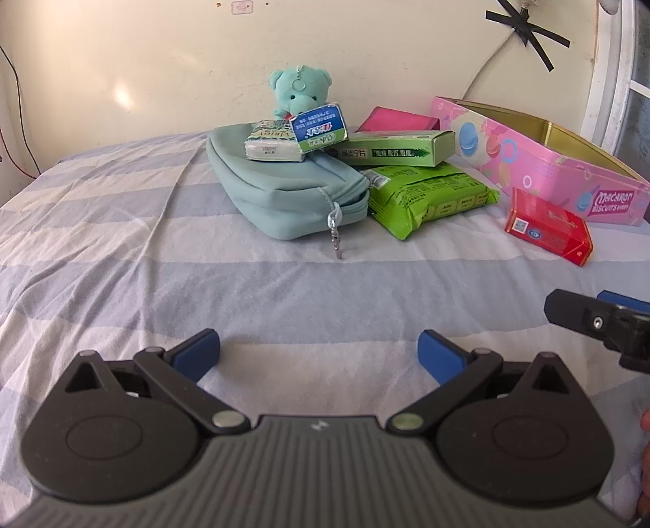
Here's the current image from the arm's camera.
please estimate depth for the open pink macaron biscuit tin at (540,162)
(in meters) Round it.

It's 0.23m away.

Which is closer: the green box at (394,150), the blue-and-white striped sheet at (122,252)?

The blue-and-white striped sheet, by the look of it.

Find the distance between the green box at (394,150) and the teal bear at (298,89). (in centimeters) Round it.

Approximately 17cm.

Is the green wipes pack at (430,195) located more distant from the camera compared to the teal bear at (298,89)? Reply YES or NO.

NO

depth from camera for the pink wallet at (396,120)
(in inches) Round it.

Somewhere near 14in.

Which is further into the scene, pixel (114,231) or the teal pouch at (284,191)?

Pixel (114,231) is further away.

